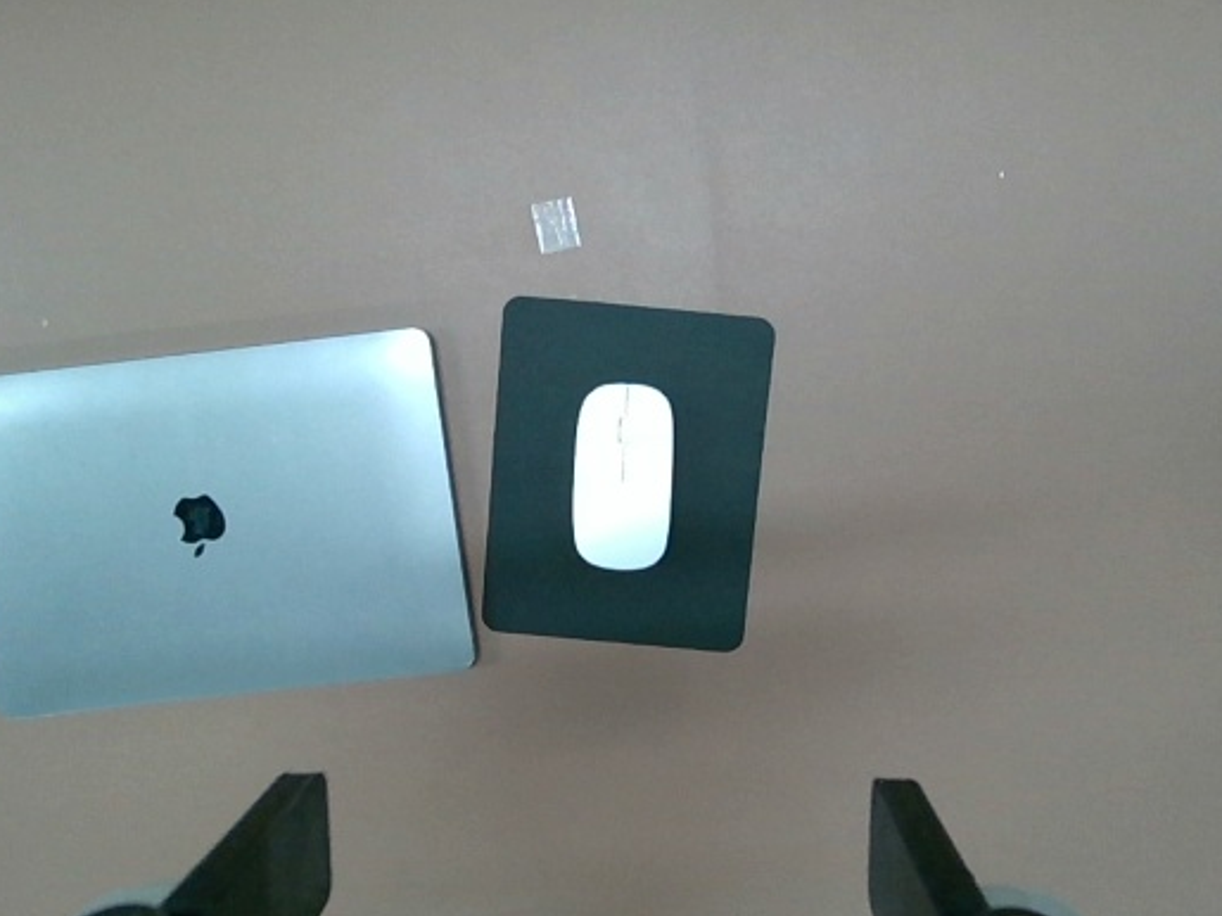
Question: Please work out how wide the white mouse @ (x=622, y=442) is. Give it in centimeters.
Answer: About 5.7cm across.

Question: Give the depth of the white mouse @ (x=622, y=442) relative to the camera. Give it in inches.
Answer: Approximately 21.9in.

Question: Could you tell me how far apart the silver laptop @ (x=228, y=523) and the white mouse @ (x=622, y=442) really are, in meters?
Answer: Roughly 0.244m in a straight line.

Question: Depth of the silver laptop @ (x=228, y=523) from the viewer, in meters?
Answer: About 0.554m from the camera.

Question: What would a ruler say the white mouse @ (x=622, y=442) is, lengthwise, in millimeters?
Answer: Maybe 113mm.

